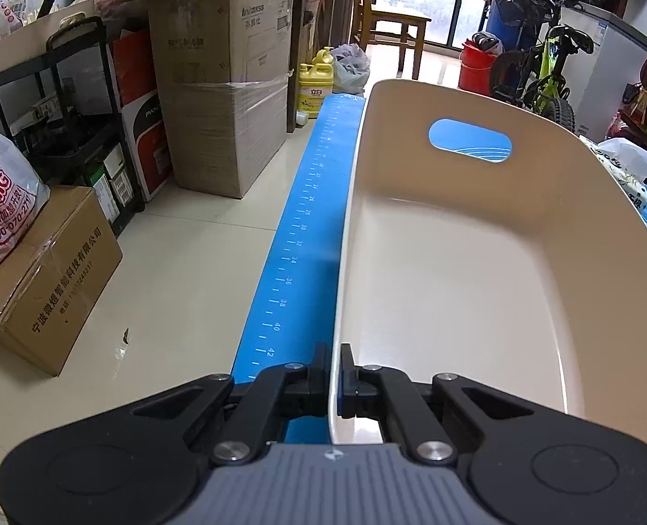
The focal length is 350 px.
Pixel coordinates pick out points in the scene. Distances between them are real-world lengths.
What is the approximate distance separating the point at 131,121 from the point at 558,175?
37.58 inches

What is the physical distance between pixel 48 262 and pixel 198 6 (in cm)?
64.1

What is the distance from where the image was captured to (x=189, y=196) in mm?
1019

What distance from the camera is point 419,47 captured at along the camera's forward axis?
159.0 cm

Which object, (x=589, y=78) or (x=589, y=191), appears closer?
(x=589, y=191)

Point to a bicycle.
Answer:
(543,76)

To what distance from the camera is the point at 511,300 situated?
248 mm

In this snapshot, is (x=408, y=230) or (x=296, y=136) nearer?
(x=408, y=230)

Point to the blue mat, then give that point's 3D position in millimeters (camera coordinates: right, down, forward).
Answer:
(304,243), at (-16, -16, 285)

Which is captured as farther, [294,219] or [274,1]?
[274,1]

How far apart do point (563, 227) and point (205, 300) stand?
725 mm

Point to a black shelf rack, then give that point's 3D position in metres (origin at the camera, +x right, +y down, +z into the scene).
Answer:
(57, 127), at (-0.670, -0.339, 0.624)

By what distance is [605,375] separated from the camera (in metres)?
0.170

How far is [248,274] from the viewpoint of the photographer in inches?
32.87

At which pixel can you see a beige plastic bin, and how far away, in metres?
[464, 289], 0.252 metres

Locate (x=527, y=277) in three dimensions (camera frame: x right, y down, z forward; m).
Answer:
(0.179, 0.012, 0.266)

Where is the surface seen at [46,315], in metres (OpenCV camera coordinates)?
(-0.588, 0.108, 0.551)

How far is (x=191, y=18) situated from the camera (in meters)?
0.607

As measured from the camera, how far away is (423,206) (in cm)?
31.5

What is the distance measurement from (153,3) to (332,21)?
125.7 cm

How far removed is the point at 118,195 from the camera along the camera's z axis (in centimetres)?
84.4
